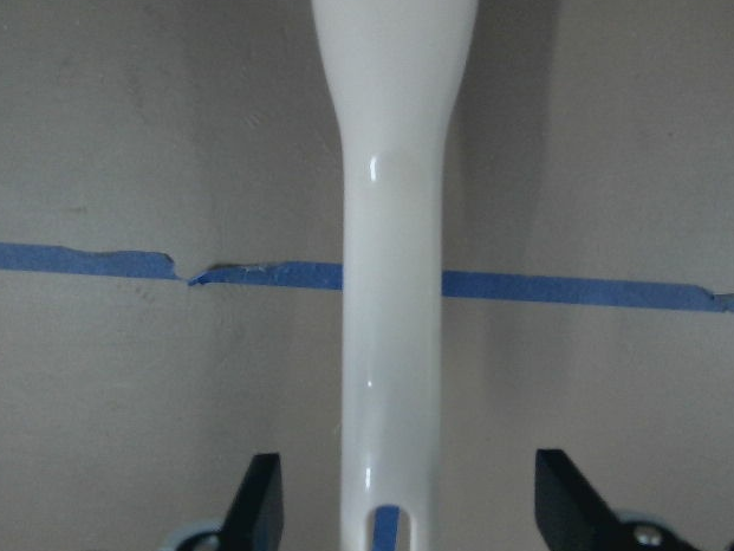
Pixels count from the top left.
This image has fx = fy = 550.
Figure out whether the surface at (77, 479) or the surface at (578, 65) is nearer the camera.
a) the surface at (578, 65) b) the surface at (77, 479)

a

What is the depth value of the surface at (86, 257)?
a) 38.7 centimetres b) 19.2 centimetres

b

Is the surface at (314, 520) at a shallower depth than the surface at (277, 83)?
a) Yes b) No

b

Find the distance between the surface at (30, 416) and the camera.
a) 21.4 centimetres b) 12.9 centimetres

a

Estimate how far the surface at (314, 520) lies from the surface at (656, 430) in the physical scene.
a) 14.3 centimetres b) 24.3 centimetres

a

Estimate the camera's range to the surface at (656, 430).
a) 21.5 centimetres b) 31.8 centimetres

a

